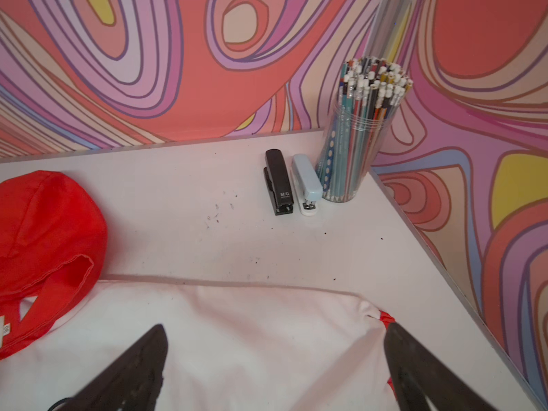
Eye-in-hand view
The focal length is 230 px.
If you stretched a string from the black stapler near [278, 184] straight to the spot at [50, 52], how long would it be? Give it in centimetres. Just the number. 38.0
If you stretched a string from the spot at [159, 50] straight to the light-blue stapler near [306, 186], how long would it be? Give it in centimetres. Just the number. 31.5
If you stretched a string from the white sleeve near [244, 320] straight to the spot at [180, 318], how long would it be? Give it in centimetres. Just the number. 7.4
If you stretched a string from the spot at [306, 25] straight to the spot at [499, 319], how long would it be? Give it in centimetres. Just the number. 51.3
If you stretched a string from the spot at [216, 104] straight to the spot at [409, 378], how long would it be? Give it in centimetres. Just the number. 48.4
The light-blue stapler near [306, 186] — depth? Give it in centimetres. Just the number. 35.7
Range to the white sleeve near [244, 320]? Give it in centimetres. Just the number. 27.5
